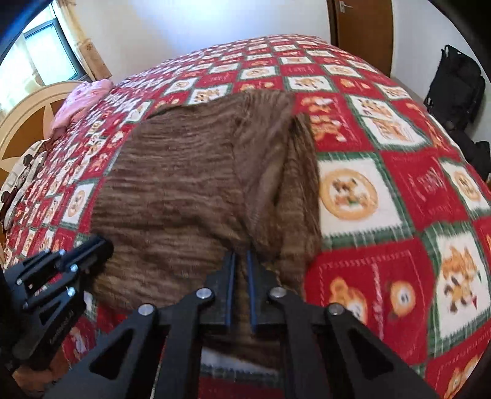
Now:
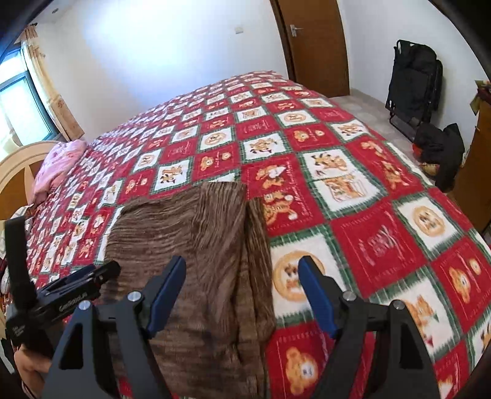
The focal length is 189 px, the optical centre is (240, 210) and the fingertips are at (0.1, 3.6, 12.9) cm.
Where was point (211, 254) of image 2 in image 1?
[253, 150]
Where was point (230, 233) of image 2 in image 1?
[276, 122]
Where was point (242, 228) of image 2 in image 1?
[290, 127]
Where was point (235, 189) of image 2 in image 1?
[283, 93]
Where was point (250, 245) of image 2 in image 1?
[296, 150]
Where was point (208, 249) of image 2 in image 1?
[250, 145]
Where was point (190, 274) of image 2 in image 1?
[224, 167]
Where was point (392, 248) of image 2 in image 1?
[442, 189]
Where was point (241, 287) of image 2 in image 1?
[287, 187]
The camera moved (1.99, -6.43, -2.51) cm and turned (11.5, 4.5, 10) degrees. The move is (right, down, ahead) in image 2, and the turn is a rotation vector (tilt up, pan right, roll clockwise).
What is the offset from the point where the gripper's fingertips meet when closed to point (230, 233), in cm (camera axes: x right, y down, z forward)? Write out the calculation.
Match in image 1: (276, 122)
Lens distortion: too large to triangulate
Depth by eye ≈ 18.7 cm
Right of the camera = (x - centre x) * depth / focal length = (230 - 240) * 18.7 / 189 = -1.0 cm
Down from the camera = (y - centre y) * depth / focal length = (233 - 210) * 18.7 / 189 = 2.3 cm
Offset = (right, down, depth) - fingertips = (-1.0, 2.3, 18.7) - (0.1, 3.6, 12.9) = (-1.1, -1.3, 5.8) cm
If I closed now, would that point be between the fingertips? no
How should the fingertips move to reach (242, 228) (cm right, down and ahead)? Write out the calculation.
Match in image 1: (290, 127)
Lens distortion: too large to triangulate
Depth by eye ≈ 19.2 cm
Right of the camera = (x - centre x) * depth / focal length = (242 - 240) * 19.2 / 189 = 0.2 cm
Down from the camera = (y - centre y) * depth / focal length = (228 - 210) * 19.2 / 189 = 1.8 cm
Offset = (right, down, depth) - fingertips = (0.2, 1.8, 19.2) - (0.1, 3.6, 12.9) = (0.1, -1.8, 6.3) cm
If I closed now, would that point be between the fingertips? no
